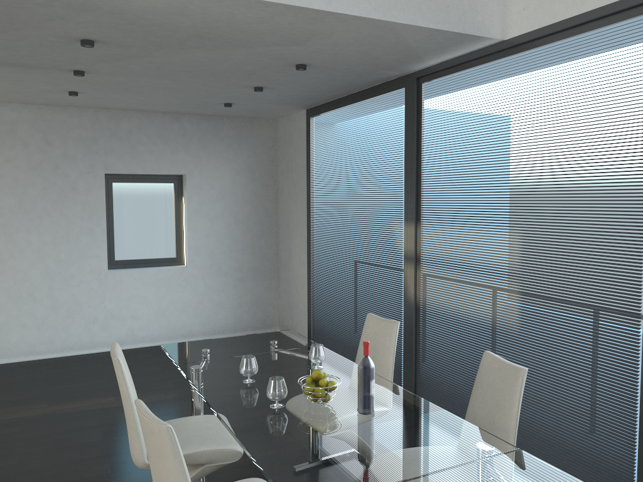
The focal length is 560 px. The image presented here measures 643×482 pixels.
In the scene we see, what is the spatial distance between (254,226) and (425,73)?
335 cm

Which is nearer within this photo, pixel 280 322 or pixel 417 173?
pixel 417 173

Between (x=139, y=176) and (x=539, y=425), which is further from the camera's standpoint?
(x=139, y=176)

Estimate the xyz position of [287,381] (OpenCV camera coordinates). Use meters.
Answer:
(-0.18, 0.74, 2.94)

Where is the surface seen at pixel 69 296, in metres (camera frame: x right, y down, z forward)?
(-2.75, 0.61, 6.08)

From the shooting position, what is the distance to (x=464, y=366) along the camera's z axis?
401 cm

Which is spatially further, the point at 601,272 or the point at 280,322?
the point at 280,322

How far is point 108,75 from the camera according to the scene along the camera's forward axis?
4490 mm

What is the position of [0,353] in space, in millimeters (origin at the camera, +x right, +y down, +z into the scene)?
(-3358, 1179, 5822)

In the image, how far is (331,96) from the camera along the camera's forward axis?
5.47 m

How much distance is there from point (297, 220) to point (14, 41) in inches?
142

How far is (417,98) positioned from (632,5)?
182 cm

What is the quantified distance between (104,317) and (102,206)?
1247 mm

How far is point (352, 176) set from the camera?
5369 millimetres

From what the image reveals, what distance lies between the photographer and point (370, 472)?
1.96m

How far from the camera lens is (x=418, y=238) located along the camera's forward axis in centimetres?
443

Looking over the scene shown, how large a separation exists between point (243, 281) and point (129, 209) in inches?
63.4

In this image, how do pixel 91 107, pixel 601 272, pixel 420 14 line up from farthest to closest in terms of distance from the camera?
1. pixel 91 107
2. pixel 420 14
3. pixel 601 272

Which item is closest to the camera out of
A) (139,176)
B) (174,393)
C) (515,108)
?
(515,108)

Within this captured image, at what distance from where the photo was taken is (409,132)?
14.7 ft

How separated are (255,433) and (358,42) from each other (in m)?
2.49

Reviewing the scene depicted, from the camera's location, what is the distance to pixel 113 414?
14.5ft

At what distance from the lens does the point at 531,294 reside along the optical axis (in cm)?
341
